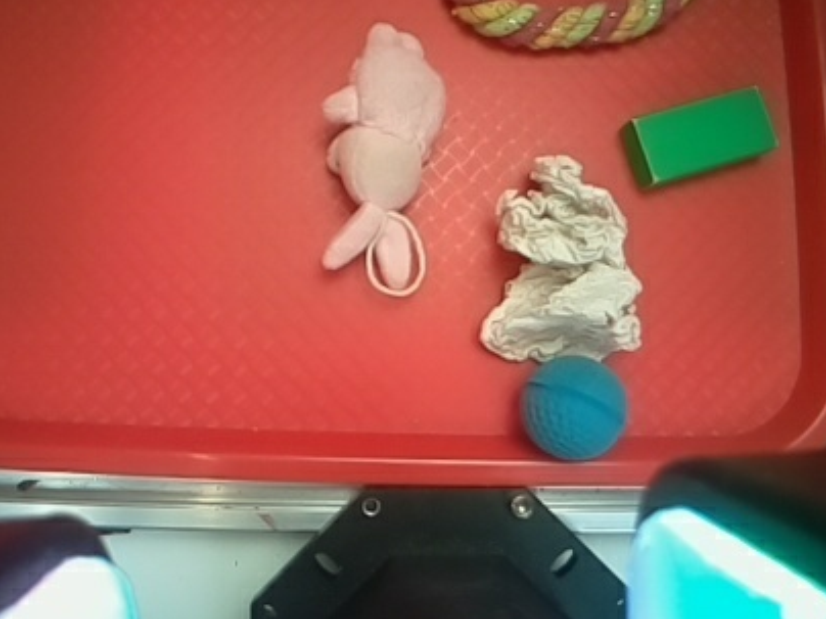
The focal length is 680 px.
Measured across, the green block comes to 1.2 inches.
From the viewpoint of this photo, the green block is 11.2 inches away.
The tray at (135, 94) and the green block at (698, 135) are 9.5 inches apart.
